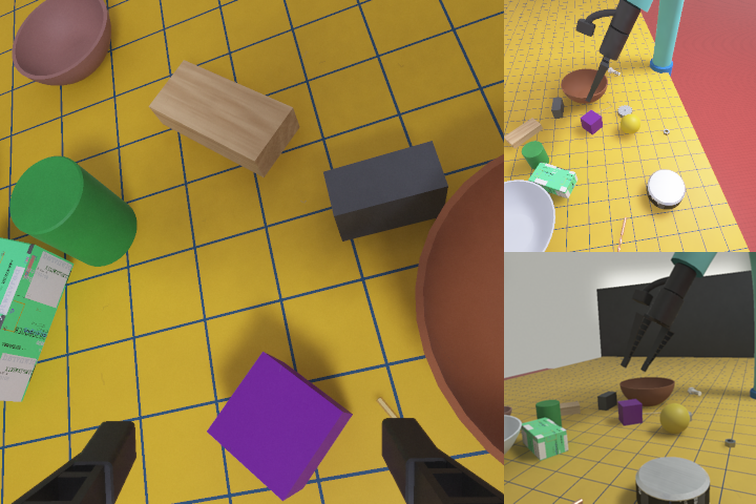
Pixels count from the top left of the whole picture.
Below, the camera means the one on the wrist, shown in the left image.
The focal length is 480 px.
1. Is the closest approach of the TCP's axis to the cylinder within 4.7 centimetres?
nope
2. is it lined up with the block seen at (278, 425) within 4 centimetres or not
yep
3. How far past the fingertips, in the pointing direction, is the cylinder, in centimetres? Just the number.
12.5
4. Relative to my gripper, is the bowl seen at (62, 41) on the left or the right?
left
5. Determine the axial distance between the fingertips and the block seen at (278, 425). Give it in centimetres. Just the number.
6.7
